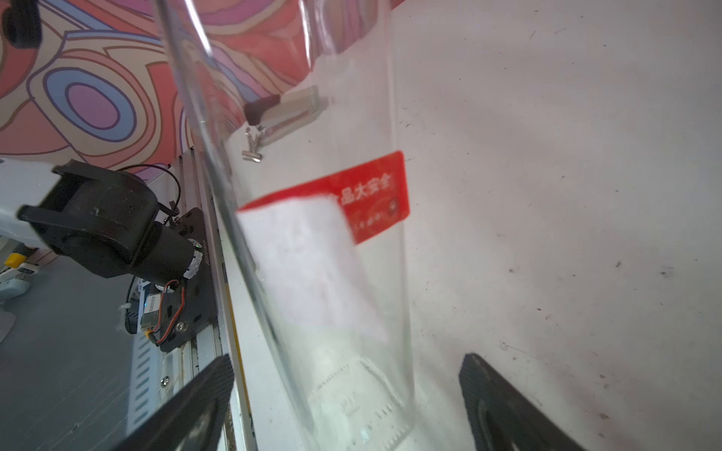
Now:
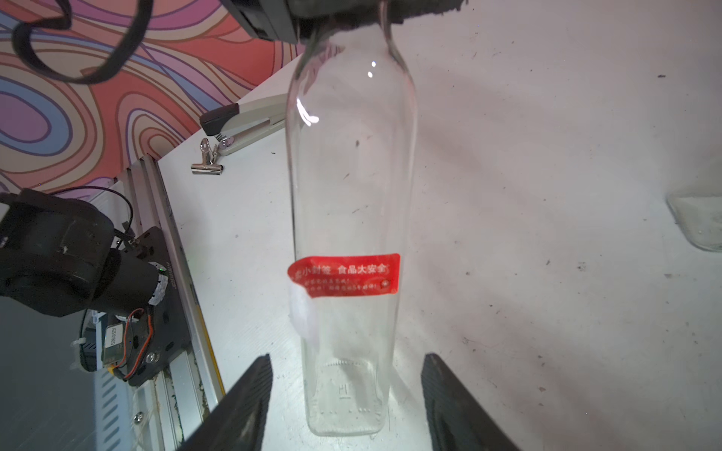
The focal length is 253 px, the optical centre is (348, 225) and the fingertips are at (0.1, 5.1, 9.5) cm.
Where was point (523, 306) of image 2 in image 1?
[582, 313]
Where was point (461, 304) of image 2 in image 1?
[501, 305]
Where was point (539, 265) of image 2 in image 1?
[605, 267]
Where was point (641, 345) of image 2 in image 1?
out of view
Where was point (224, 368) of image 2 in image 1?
[243, 345]
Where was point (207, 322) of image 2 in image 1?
[233, 300]
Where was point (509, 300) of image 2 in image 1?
[563, 305]
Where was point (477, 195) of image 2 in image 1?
[527, 183]
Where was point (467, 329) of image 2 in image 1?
[507, 334]
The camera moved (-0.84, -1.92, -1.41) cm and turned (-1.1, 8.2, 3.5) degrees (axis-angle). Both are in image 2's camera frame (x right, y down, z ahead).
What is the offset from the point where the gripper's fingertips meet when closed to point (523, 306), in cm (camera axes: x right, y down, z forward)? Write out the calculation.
Match in image 1: (582, 313)
Lens distortion: small
Without the rotation = (582, 313) rotated by (1.1, -8.2, -3.5) degrees = (525, 287)
Disparity in y = 287 − 306 = -19 px
Pixels from centre = 287 − 225 = 62 px
Depth = (focal length × move down − pixels from centre × move ahead) ÷ disparity = (253 × (-1.92) − 62 × (-1.41)) ÷ (-19) = (-485.76 − (-87.42)) ÷ (-19) = -398.34 ÷ (-19) = 21.0 cm
Right of the camera ≈ 14.6 cm
Down from the camera ≈ 6.3 cm
From the fingertips = (right, down, depth) − fingertips = (14.6, 6.3, 21.0) − (0.1, 5.1, 9.5) = (14.5, 1.2, 11.5) cm
Would closing now pinch that exact spot? no
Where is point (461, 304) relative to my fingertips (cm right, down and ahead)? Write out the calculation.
Match in image 1: (501, 305)
Lens distortion: small
Without the rotation = (501, 305) rotated by (1.1, -8.2, -3.5) degrees = (459, 286)
Disparity in y = 286 − 304 = -18 px
Pixels from centre = 286 − 225 = 61 px
Depth = (focal length × move down − pixels from centre × move ahead) ÷ disparity = (253 × (-1.92) − 61 × (-1.41)) ÷ (-18) = (-485.76 − (-86.01)) ÷ (-18) = -399.75 ÷ (-18) = 22.2 cm
Right of the camera ≈ 9.9 cm
Down from the camera ≈ 6.5 cm
From the fingertips = (right, down, depth) − fingertips = (9.9, 6.5, 22.2) − (0.1, 5.1, 9.5) = (9.8, 1.4, 12.7) cm
Would closing now pinch that exact spot? no
